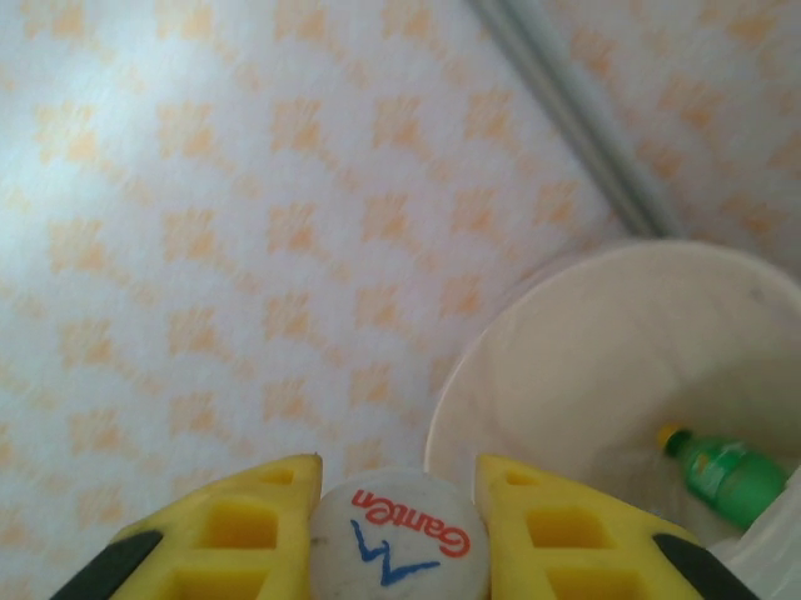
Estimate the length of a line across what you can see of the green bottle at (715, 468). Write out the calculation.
Real span ≈ 5.8 cm
Opposite edges: (696, 495), (737, 440)
Apparent span = √((737 - 696)² + (495 - 440)²) = 69 px
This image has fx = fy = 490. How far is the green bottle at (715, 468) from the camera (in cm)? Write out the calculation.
Depth = focal length × real span / apparent span = 490 × 5.8 / 69 = 41.2 cm
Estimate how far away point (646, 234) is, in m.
0.544
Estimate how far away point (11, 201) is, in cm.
40.9
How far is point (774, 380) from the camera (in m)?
0.371
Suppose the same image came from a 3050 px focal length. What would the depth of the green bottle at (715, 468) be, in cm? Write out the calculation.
Depth = focal length × real span / apparent span = 3050 × 5.8 / 69 = 256.4 cm
